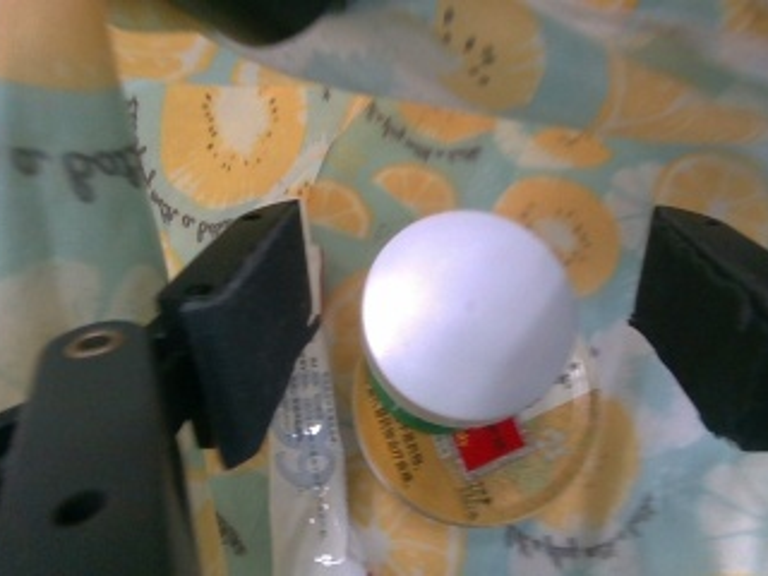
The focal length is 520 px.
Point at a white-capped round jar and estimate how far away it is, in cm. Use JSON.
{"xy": [469, 306], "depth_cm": 9.6}
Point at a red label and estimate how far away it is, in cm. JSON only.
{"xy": [486, 442], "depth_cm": 14.1}
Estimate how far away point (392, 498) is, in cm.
15.5
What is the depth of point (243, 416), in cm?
8.3
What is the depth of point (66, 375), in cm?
6.7
